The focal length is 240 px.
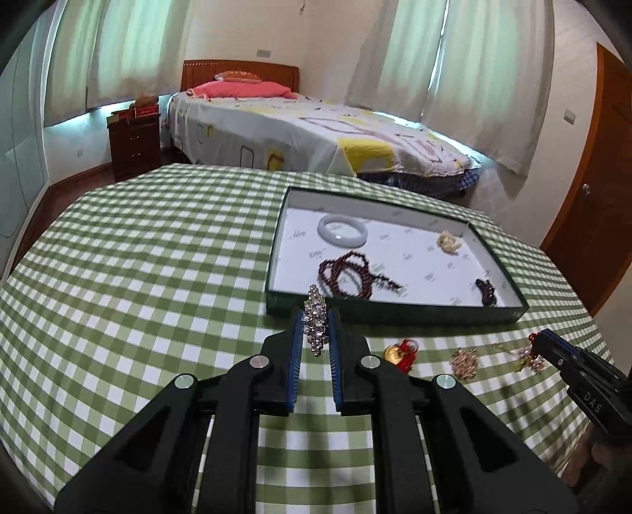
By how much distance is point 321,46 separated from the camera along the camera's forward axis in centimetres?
194.8

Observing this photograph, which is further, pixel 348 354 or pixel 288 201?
pixel 288 201

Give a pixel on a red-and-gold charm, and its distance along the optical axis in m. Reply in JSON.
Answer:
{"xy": [401, 352], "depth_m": 0.196}

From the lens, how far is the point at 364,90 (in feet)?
5.827

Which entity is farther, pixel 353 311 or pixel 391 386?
pixel 353 311

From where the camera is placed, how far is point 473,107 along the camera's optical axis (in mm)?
1183

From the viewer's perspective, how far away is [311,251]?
293 millimetres

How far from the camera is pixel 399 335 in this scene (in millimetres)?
217

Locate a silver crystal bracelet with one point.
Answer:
[315, 320]

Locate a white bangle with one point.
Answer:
[343,235]

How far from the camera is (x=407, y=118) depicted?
5.263ft

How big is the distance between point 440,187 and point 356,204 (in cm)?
95.1

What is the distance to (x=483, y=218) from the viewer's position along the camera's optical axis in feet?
1.924

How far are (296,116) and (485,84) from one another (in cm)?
141.9

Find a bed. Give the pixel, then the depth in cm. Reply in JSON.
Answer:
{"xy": [316, 134], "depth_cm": 56.5}

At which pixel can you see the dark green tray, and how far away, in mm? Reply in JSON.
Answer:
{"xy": [395, 314], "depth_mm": 211}

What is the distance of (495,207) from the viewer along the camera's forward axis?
140.4cm

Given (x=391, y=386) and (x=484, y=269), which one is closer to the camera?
(x=391, y=386)

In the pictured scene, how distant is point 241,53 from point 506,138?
99.66 inches

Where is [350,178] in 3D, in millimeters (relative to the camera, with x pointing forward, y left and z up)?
(548, -81, 181)

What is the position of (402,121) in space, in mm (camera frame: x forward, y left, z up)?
(1693, -704, 1091)

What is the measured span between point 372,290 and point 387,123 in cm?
136.4
